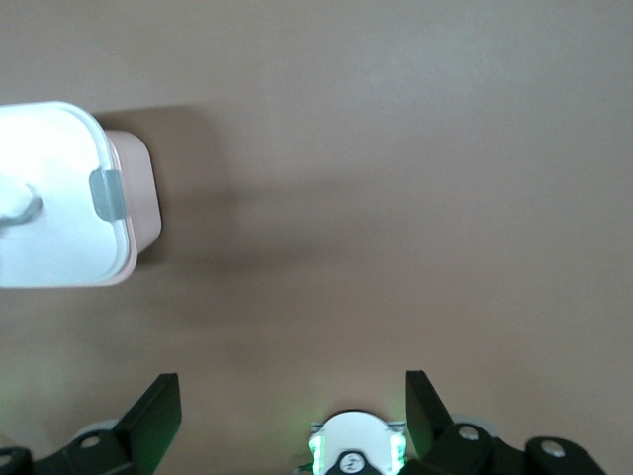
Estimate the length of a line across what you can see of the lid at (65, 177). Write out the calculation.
Physical span ≈ 24.8 cm
Opposite edges: (65, 103), (65, 285)
Span in pixels = 285 - 103 = 182 px
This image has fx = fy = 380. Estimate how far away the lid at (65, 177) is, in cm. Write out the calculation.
Distance from the camera = focal length * physical span / span in pixels = 380 * 24.8 / 182 = 51.8 cm
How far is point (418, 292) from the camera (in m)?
0.662
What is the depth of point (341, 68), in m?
0.567
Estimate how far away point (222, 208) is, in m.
0.653
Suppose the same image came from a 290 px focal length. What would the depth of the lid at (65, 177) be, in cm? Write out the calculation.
Distance from the camera = focal length * physical span / span in pixels = 290 * 24.8 / 182 = 39.5 cm
